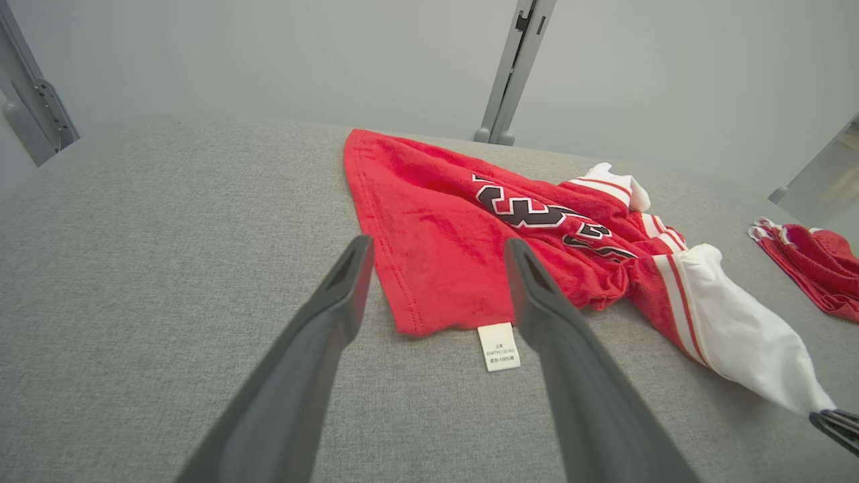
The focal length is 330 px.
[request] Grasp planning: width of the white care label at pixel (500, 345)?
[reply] 2.4 centimetres
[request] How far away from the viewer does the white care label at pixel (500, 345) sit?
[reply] 23.1 centimetres
